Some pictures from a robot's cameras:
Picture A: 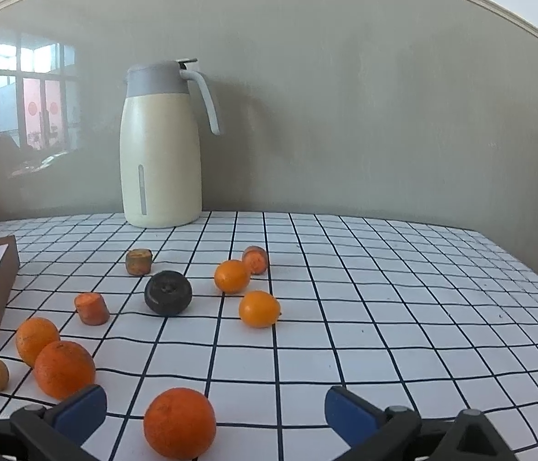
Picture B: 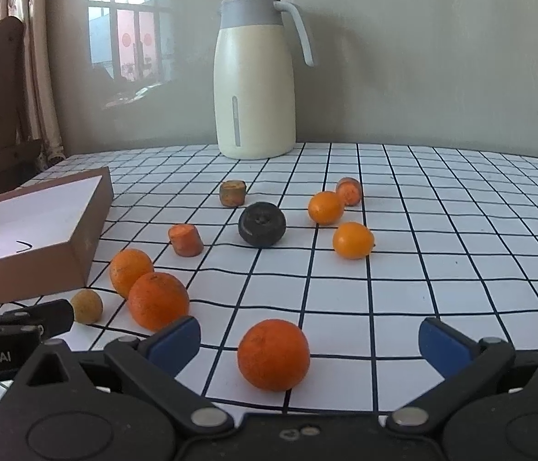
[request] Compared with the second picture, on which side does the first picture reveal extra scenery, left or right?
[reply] right
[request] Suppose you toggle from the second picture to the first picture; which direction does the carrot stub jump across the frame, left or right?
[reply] left
